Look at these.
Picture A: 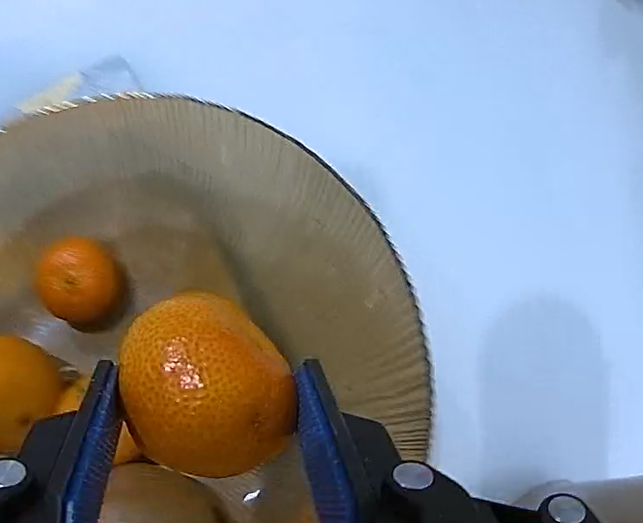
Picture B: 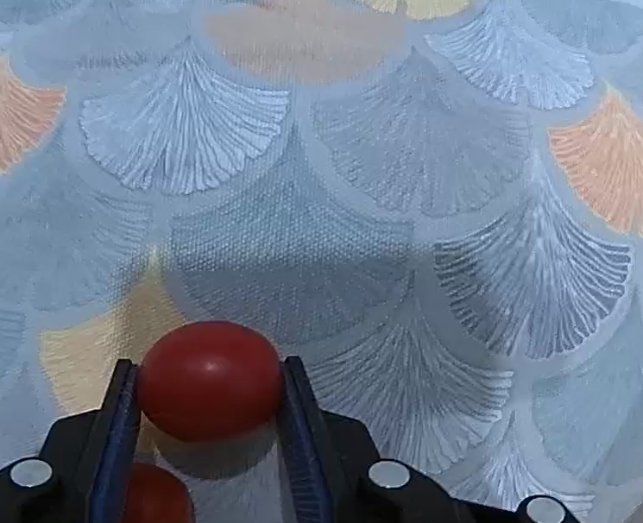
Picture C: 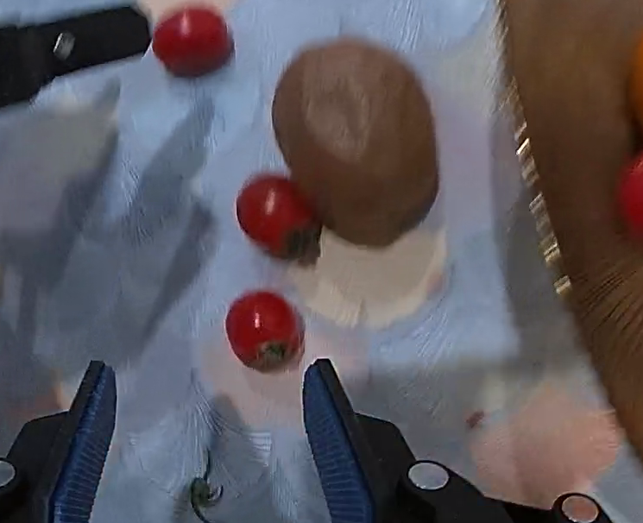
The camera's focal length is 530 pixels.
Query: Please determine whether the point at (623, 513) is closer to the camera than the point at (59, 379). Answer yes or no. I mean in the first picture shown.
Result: Yes
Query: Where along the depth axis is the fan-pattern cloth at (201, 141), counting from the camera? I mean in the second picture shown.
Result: 5.2 inches
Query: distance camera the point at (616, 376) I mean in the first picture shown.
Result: 10.0 inches
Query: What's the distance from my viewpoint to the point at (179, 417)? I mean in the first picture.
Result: 4.1 inches
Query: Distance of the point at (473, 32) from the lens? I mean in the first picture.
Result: 13.9 inches
